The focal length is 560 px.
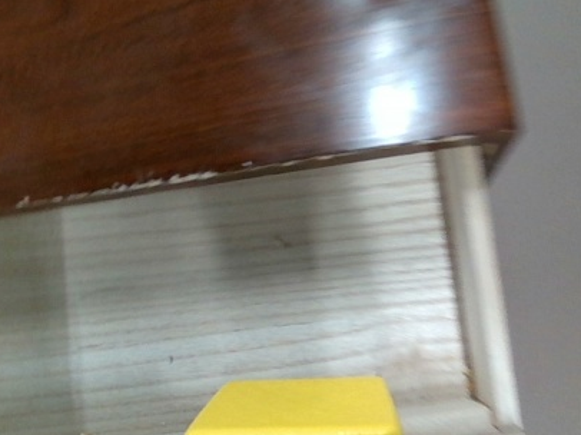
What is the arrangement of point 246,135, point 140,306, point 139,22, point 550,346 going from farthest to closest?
point 550,346 > point 140,306 > point 139,22 > point 246,135

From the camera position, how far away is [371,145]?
0.259 metres

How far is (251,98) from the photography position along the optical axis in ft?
0.898

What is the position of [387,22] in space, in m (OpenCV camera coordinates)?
(0.047, -0.094, 0.274)

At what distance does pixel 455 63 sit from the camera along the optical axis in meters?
0.263

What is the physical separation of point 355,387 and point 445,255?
18.8 cm

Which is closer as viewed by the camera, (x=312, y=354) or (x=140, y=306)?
(x=312, y=354)

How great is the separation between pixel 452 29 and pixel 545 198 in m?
0.229

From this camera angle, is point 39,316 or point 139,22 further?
point 39,316

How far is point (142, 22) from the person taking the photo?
29.4cm

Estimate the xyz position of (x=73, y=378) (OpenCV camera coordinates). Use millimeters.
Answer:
(-133, 100, 345)

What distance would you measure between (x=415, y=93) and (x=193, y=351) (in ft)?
0.651

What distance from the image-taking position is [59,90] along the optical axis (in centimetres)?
29.1

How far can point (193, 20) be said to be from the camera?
29.0 cm

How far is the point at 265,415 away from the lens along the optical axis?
0.446ft

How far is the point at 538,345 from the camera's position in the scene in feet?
1.347

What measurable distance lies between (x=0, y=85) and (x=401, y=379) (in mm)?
266

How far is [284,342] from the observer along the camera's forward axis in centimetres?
33.2

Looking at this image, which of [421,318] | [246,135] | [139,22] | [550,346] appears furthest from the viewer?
[550,346]

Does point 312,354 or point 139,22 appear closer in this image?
point 139,22

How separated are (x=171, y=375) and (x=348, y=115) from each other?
0.190m

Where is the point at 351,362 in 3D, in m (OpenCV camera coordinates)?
(0.036, 0.087, 0.323)

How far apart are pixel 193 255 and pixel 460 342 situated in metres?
0.172
